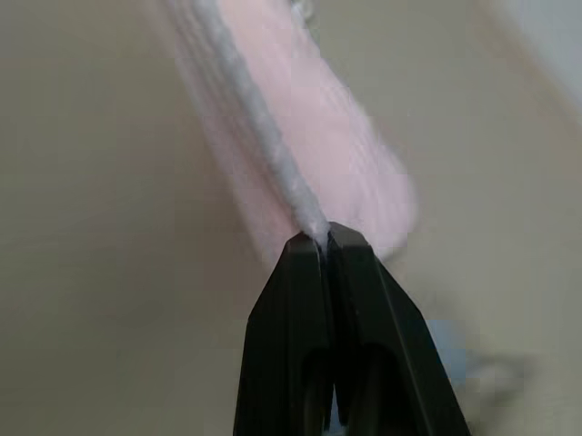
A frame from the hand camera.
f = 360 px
Estimate, in the real 3D scene, the distance from point (332, 415) to point (295, 285).
Answer:
Approximately 0.027 meters.
i need the depth for point (282, 189)
Answer:
0.089 meters or so.
Could you work out the distance between point (351, 405) and point (395, 325)?
Answer:
Around 0.017 meters.
What's the depth to point (332, 415)?
Answer:
I'd say 0.069 meters.
Give me the depth of point (276, 290).
Answer:
Estimated at 0.070 meters.
Where along the depth axis is point (369, 315), counting from the camera?
Answer:
Depth: 0.062 meters.
